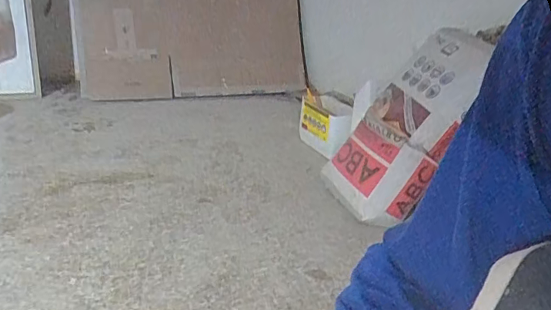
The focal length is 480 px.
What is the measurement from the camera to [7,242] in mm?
978

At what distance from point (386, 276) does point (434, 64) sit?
83.2 cm

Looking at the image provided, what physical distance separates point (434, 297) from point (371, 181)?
0.73 meters

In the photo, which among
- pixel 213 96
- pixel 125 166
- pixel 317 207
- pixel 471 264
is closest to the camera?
pixel 471 264

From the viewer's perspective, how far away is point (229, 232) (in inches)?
42.18

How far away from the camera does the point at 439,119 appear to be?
105.3 centimetres

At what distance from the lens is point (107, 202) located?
1164 millimetres

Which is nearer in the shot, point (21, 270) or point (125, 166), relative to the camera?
point (21, 270)

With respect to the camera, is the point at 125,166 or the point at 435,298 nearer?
the point at 435,298

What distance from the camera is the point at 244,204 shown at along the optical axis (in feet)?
3.93

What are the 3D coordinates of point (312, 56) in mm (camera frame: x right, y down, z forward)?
(172, -462, 2264)

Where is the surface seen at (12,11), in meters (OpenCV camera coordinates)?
(-1.110, -0.603, 2.030)

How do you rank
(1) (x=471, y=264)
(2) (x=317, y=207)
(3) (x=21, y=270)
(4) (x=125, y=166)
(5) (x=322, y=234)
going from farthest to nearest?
(4) (x=125, y=166)
(2) (x=317, y=207)
(5) (x=322, y=234)
(3) (x=21, y=270)
(1) (x=471, y=264)

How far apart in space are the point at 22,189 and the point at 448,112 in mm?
1024

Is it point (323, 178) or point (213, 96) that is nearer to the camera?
point (323, 178)

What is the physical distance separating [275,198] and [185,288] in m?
0.41

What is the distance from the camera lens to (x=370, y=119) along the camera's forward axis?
1196mm

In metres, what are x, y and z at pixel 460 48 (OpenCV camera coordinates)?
(0.424, -0.244, 1.102)

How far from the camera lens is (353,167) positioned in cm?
116.3

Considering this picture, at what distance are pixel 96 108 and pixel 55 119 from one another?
0.568ft

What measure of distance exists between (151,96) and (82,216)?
92.8 centimetres

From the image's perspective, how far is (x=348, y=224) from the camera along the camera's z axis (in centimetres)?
110.9

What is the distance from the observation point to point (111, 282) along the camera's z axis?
2.889 feet
